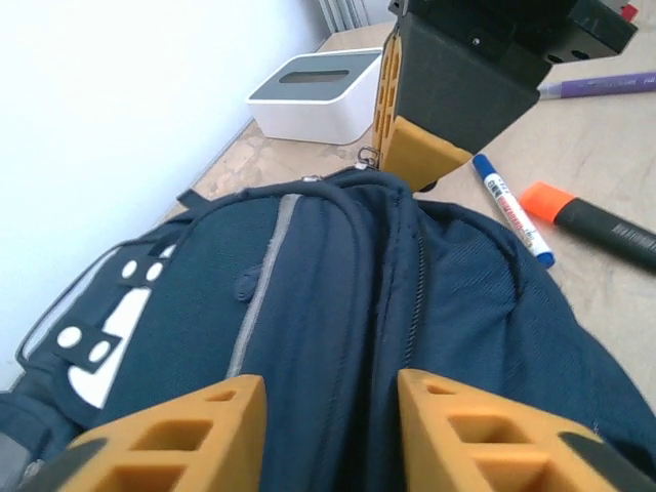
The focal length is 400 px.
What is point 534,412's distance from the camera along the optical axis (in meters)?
0.070

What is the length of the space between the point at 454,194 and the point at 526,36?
0.734 feet

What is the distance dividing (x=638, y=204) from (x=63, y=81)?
580 millimetres

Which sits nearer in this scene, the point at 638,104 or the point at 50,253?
the point at 638,104

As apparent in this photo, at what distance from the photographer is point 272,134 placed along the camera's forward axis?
57.1 cm

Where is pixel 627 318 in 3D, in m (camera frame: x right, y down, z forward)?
(0.184, 0.045, 0.239)

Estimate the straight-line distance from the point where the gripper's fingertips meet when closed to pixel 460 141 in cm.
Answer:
11.3

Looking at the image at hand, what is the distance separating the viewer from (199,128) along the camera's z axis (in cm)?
62.2

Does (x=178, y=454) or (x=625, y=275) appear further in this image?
(x=625, y=275)

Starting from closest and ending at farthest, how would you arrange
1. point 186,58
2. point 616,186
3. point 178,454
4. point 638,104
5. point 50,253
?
point 178,454
point 616,186
point 638,104
point 50,253
point 186,58

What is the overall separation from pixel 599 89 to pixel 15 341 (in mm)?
677

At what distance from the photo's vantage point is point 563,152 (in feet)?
1.148

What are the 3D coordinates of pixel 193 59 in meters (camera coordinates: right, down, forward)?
(-0.196, -0.275, 0.595)

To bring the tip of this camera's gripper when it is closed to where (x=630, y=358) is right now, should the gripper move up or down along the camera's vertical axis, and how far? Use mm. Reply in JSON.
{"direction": "down", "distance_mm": 31}

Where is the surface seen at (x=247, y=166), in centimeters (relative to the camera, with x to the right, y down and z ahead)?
(-10.5, -10.5, 54.8)

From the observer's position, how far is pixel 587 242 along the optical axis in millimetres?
282

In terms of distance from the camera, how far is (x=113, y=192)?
0.525m

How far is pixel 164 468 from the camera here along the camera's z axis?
0.194 ft

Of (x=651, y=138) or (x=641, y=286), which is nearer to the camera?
(x=641, y=286)

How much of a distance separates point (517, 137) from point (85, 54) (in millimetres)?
496

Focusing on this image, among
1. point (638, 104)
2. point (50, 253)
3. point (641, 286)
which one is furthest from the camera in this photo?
point (50, 253)

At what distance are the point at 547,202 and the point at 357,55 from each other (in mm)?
324

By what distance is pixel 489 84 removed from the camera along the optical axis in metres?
0.152

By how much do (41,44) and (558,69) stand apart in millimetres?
570

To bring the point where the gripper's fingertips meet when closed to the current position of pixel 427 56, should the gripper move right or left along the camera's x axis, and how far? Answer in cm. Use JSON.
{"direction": "right", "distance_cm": 3.8}

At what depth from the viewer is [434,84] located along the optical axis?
152 millimetres

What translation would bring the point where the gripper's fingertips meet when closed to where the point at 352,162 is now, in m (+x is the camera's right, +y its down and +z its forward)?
(0.032, -0.127, 0.367)
